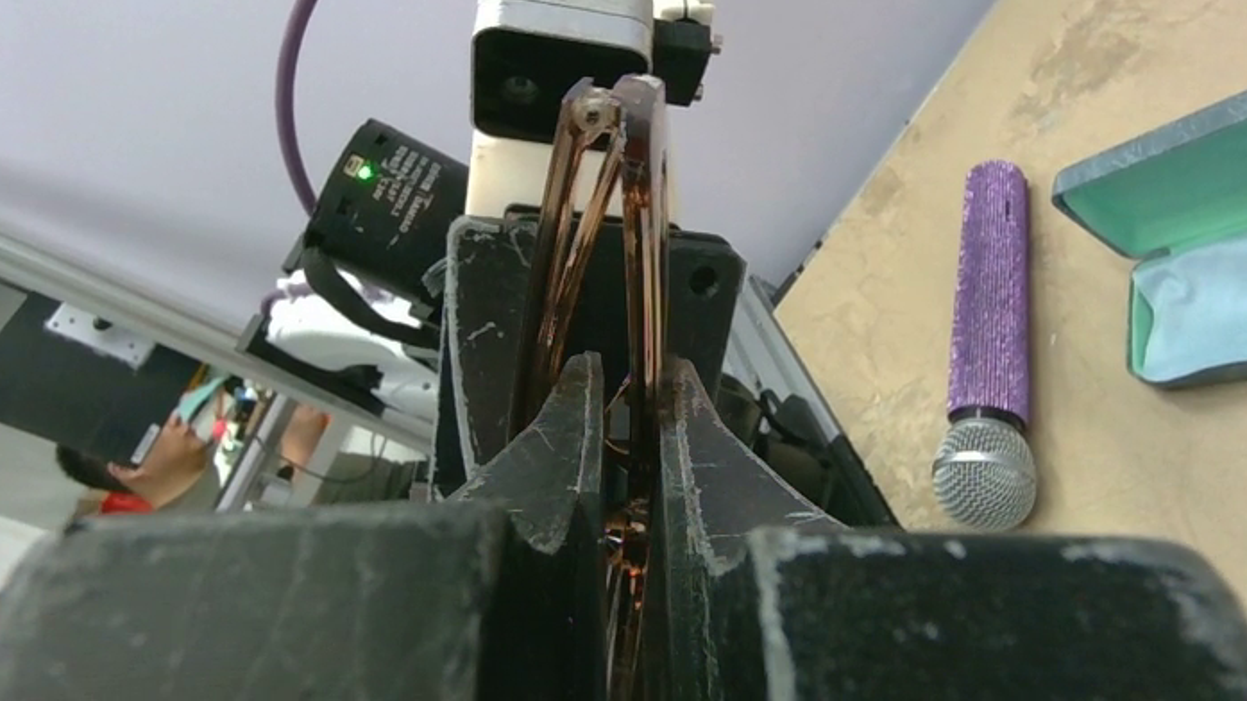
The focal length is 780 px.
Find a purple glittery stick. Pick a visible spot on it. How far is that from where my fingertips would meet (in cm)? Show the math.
Where the fingertips would meet: at (632, 420), depth: about 14.8 cm
Purple glittery stick: at (988, 335), depth: about 43.2 cm
Forward = object depth - fingertip depth = 43.2 - 14.8 = 28.4 cm
Right of the fingertips: about 19.5 cm
Down from the fingertips: about 0.3 cm
Total distance = sqrt(forward^2 + right^2 + down^2) = sqrt(28.4^2 + 19.5^2 + 0.3^2) = 34.5 cm
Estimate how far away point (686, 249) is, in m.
0.194
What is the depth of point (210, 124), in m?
0.670
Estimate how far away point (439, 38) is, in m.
0.664
